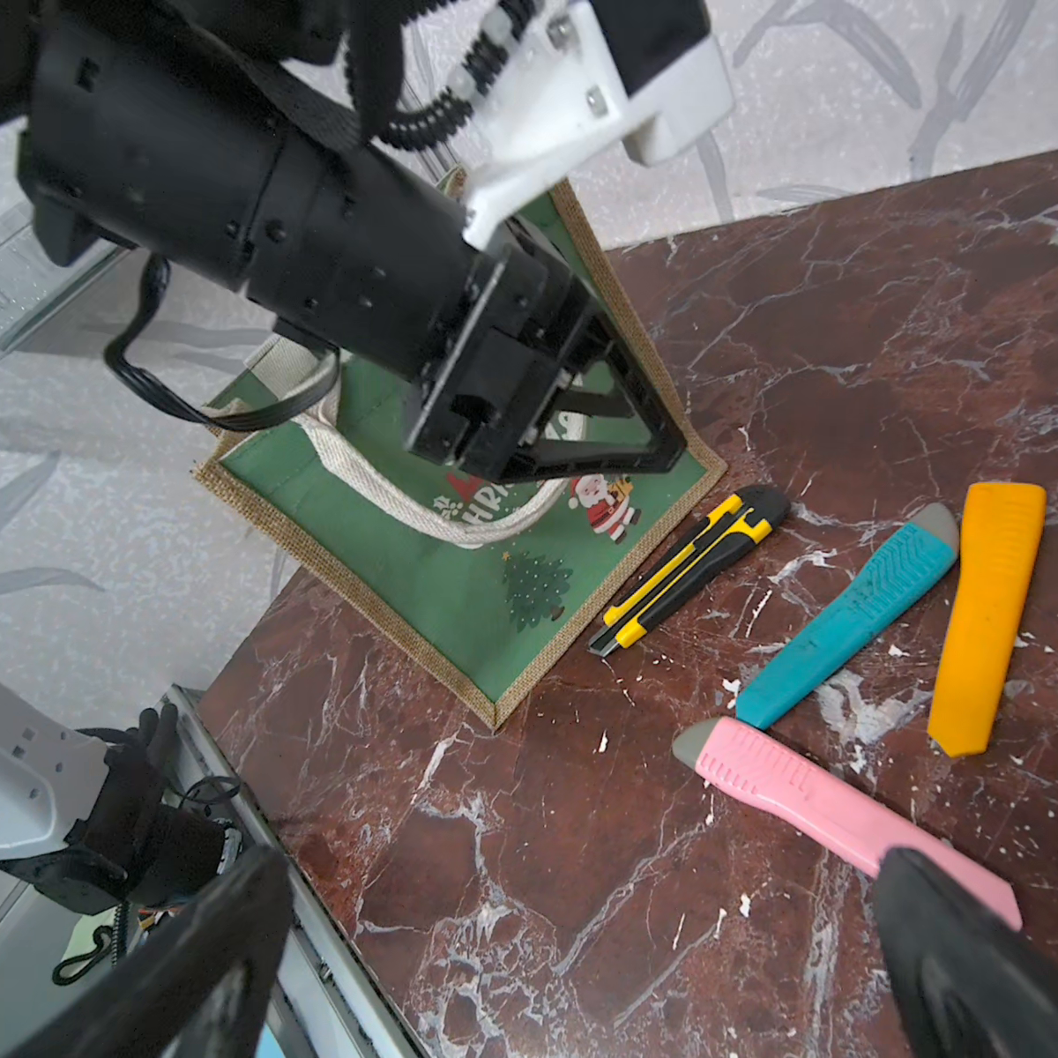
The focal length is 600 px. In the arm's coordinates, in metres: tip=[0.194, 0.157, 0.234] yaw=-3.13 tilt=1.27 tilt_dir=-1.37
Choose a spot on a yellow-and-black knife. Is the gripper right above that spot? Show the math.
Yellow-and-black knife: pixel (723, 538)
Spot straight below the gripper: (871, 1030)
Offset right in the image ≈ -0.014 m
Offset up in the image ≈ 0.239 m
Image right, in the arm's axes = (cos(yaw), sin(yaw)) = (cos(-3.13), sin(-3.13)) = (-1.000, -0.012)
Image up, in the arm's axes = (-sin(yaw), cos(yaw)) = (0.012, -1.000)
Move = offset right × image right + offset up × image up = -0.014 × (-1.000, -0.012) + 0.239 × (0.012, -1.000) = (0.017, -0.239) m
Target = tip + move = (0.194, 0.157) + (0.017, -0.239) = (0.211, -0.082) m
Distance to move = √(0.017² + (-0.239)²) = 0.240 m
Lined up (within 0.02 m)? 0.240 ≥ 0.02, so no
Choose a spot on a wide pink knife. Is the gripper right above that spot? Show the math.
Wide pink knife: pixel (723, 747)
Spot straight below the gripper: (871, 1030)
Offset right in the image ≈ -0.037 m
Offset up in the image ≈ 0.111 m
Image right, in the arm's axes = (cos(yaw), sin(yaw)) = (cos(-3.13), sin(-3.13)) = (-1.000, -0.012)
Image up, in the arm's axes = (-sin(yaw), cos(yaw)) = (0.012, -1.000)
Move = offset right × image right + offset up × image up = -0.037 × (-1.000, -0.012) + 0.111 × (0.012, -1.000) = (0.038, -0.111) m
Target = tip + move = (0.194, 0.157) + (0.038, -0.111) = (0.232, 0.046) m
Distance to move = √(0.038² + (-0.111)²) = 0.117 m
Lined up (within 0.02 m)? 0.117 ≥ 0.02, so no
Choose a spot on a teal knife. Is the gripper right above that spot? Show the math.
Teal knife: pixel (911, 563)
Spot straight below the gripper: (871, 1030)
Offset right in the image ≈ 0.081 m
Offset up in the image ≈ 0.181 m
Image right, in the arm's axes = (cos(yaw), sin(yaw)) = (cos(-3.13), sin(-3.13)) = (-1.000, -0.012)
Image up, in the arm's axes = (-sin(yaw), cos(yaw)) = (0.012, -1.000)
Move = offset right × image right + offset up × image up = 0.081 × (-1.000, -0.012) + 0.181 × (0.012, -1.000) = (-0.079, -0.182) m
Target = tip + move = (0.194, 0.157) + (-0.079, -0.182) = (0.115, -0.025) m
Distance to move = √((-0.079)² + (-0.182)²) = 0.198 m
Lined up (within 0.02 m)? 0.198 ≥ 0.02, so no
